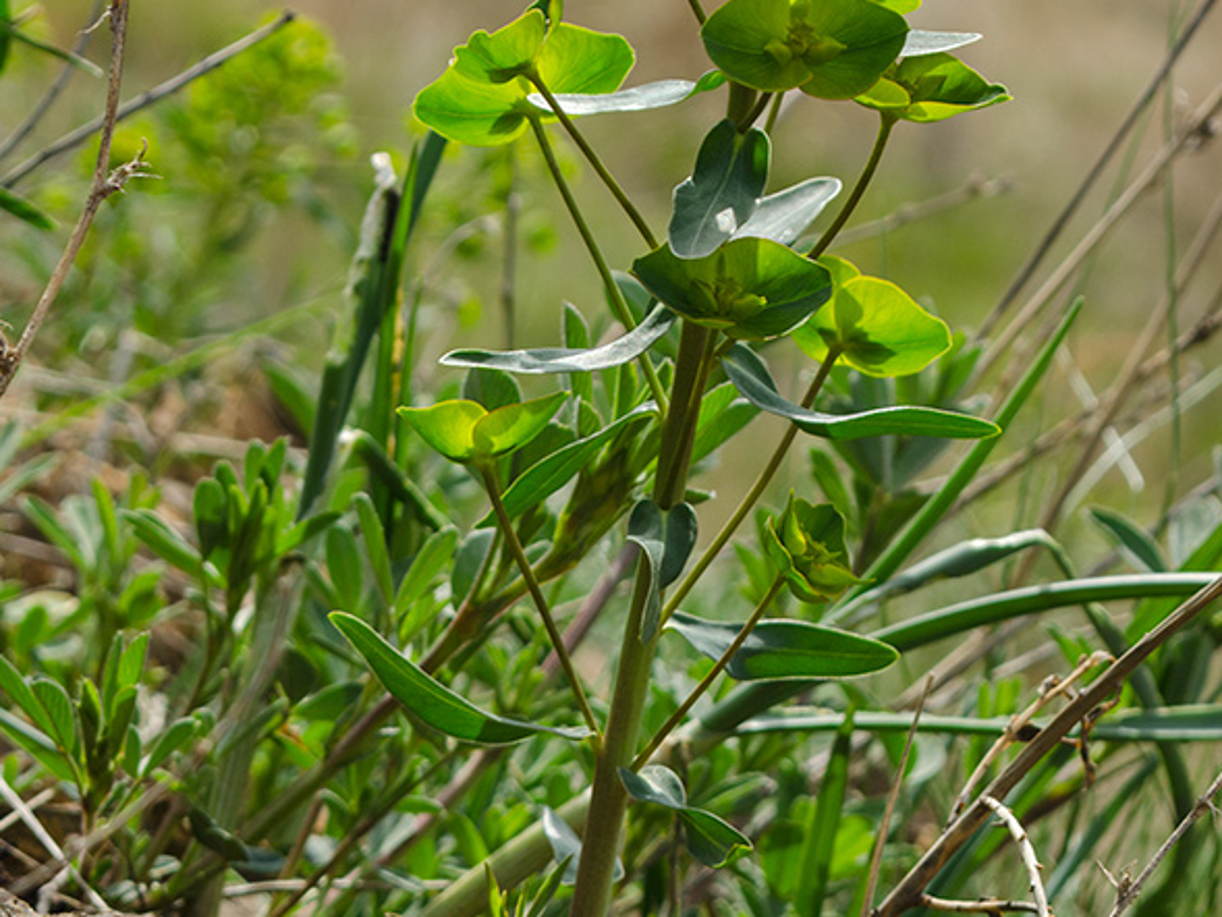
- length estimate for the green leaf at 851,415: 1.6 inches
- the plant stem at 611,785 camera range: 17.3 inches
